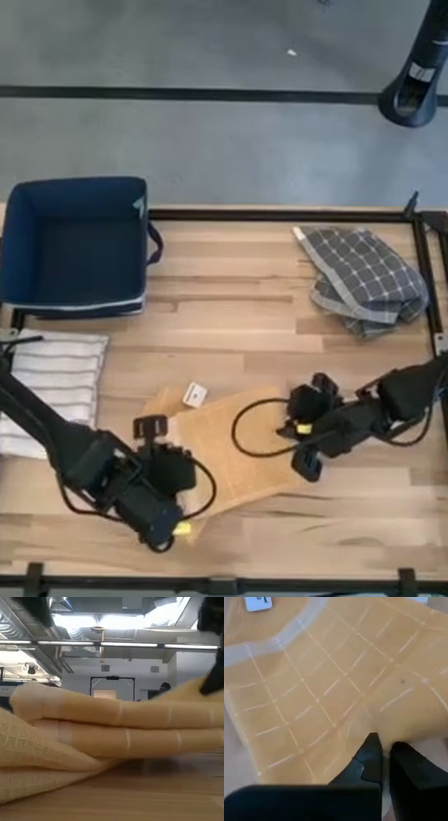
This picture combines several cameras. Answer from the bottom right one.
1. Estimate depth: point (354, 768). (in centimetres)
approx. 6.4 cm
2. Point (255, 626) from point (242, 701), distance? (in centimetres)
approx. 13.1 cm
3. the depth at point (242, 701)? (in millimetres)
approx. 212 mm
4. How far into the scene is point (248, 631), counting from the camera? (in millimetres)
approx. 289 mm
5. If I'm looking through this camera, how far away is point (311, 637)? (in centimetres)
approx. 23.5 cm
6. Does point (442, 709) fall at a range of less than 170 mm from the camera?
yes
